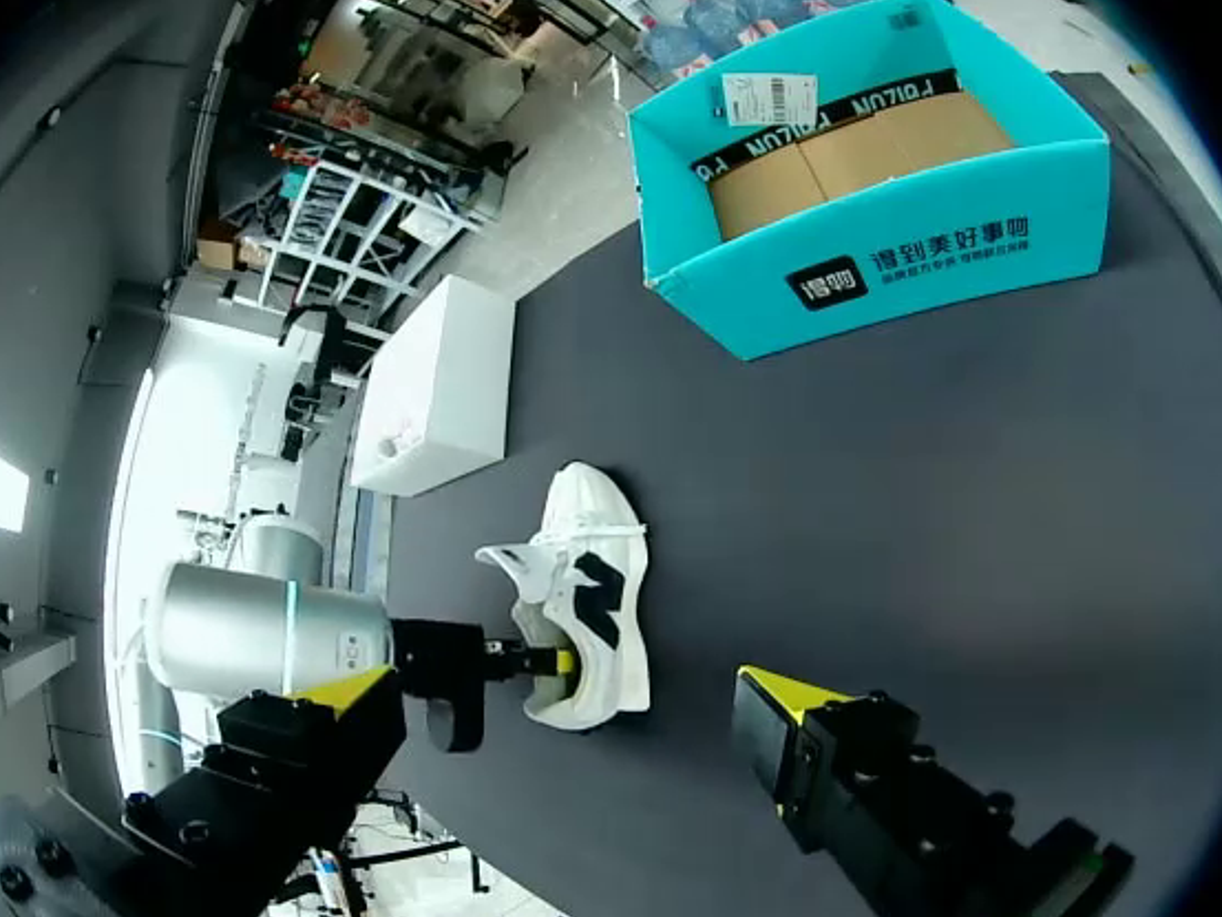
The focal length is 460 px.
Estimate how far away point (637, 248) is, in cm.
57.1
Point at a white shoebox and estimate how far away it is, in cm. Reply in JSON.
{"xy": [436, 394], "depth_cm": 64.3}
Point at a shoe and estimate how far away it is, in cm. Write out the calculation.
Location: (577, 571)
Edges: (513, 617), (644, 575)
Apparent size = sqrt((644 - 513)^2 + (617 - 575)^2) = 138 px
True size: about 14.0 cm
Distance = focal length * true size / apparent size = 460 * 14.0 / 138 = 46.7 cm
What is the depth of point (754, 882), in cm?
30.7
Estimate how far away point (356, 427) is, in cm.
151.9
